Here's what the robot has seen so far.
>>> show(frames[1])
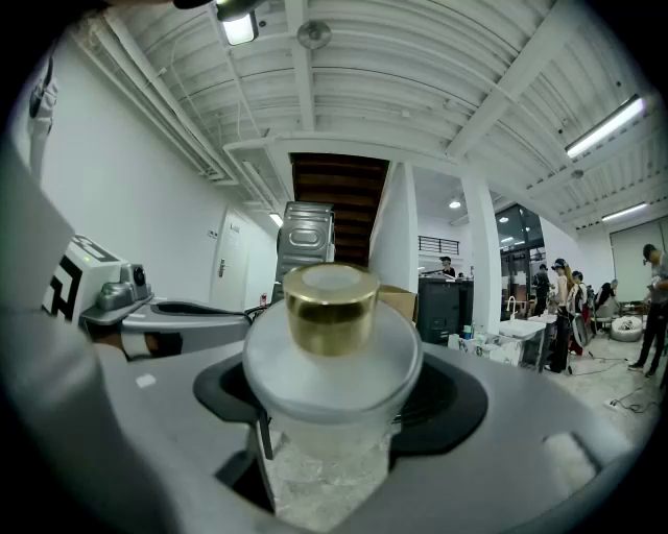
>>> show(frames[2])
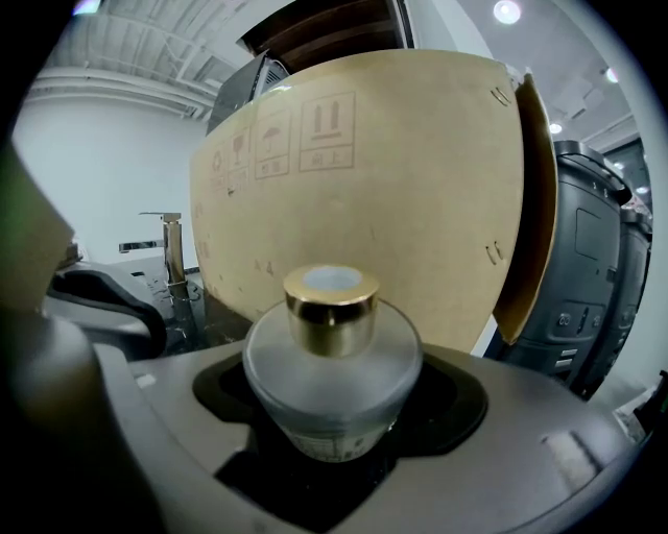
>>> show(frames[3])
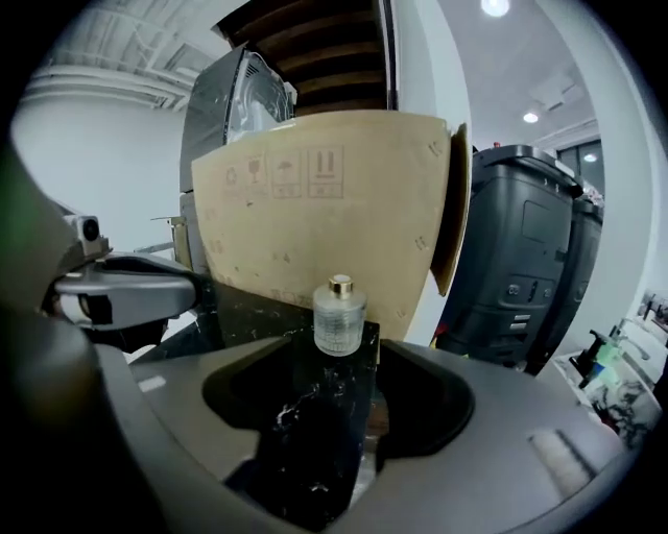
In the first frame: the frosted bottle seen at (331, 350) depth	0.2 feet
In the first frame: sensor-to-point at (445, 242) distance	21.0 feet
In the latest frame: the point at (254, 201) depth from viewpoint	0.8 feet
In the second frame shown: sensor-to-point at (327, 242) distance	0.4 feet
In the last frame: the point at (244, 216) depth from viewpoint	0.8 feet
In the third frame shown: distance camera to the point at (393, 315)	0.9 feet
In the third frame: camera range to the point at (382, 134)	0.5 feet
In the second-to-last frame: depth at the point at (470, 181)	0.3 feet
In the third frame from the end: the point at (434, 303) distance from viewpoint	4.9 feet
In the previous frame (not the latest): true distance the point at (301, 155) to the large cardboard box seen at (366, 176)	0.2 feet
